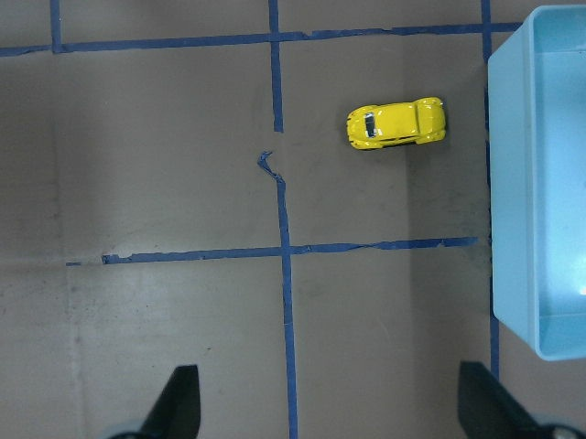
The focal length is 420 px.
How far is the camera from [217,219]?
48.4cm

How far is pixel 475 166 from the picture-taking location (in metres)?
0.483

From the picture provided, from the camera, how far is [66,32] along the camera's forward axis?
469mm

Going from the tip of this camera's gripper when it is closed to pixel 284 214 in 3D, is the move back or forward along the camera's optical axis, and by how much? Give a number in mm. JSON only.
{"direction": "forward", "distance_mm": 324}

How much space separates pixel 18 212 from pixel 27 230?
0.022 meters

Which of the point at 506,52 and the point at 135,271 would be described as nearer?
the point at 506,52

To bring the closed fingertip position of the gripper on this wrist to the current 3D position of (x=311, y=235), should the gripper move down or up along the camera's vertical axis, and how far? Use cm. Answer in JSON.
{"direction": "up", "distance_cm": 3.8}

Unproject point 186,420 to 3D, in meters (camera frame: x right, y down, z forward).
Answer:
(-0.034, 0.062, 0.129)

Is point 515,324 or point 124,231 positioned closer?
point 515,324

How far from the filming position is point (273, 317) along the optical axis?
0.491 m

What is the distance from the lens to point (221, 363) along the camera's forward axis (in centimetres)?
49.4

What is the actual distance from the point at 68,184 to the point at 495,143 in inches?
18.84

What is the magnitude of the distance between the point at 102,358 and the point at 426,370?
0.379 m

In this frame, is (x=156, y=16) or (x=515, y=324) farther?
(x=156, y=16)

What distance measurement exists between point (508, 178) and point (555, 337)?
0.171 meters

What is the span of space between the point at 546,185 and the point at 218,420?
0.467m

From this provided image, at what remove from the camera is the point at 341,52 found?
0.474 metres

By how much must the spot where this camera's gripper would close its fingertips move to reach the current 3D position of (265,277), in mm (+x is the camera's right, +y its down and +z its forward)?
(-48, 10, 328)

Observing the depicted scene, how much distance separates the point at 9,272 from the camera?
486mm

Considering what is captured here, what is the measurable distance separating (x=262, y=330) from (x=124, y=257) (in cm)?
17.9

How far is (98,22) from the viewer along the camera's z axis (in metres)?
0.469

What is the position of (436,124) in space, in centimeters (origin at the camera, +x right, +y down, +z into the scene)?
(14.5, -9.7, 44.6)

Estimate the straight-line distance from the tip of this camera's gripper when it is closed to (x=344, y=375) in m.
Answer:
0.361

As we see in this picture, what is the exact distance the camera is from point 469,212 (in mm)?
486

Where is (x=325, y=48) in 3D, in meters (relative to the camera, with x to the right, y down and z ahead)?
(0.030, -0.188, 0.473)
